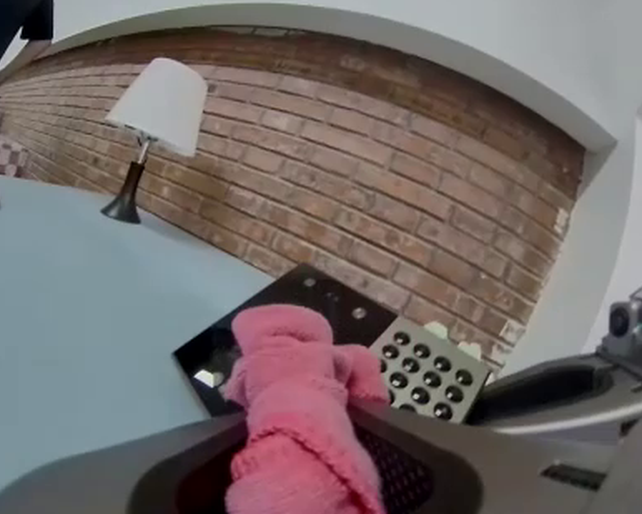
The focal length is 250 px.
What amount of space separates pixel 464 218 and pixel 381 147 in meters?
0.25

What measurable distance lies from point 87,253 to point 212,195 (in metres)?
0.44

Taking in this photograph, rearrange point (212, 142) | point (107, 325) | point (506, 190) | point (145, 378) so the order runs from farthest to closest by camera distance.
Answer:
point (212, 142) > point (506, 190) > point (107, 325) > point (145, 378)

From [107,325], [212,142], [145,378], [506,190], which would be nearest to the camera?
[145,378]

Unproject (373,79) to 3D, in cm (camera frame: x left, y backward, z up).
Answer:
(-14.5, -58.8, 45.7)

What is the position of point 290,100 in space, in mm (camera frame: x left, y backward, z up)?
(70, -619, 419)

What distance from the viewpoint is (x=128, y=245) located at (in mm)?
337

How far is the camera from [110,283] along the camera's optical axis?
20.9 cm

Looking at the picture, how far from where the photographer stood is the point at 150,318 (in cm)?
19.5

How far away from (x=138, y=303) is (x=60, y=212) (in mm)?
325

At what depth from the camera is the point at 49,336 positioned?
0.10 metres

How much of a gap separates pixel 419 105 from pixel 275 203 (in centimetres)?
43.4

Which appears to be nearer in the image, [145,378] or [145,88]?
[145,378]

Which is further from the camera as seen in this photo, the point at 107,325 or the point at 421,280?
the point at 421,280

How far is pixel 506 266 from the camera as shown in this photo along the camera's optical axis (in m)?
0.53

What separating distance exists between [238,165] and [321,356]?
64.9 cm

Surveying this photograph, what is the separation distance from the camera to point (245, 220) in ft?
2.05

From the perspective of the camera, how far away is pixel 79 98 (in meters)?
0.76

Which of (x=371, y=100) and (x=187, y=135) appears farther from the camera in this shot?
(x=371, y=100)

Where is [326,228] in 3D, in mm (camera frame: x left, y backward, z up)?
(-14, -596, 67)

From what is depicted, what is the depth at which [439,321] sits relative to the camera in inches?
21.59

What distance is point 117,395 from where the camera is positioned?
0.10 m

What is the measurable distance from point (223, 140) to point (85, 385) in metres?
0.69
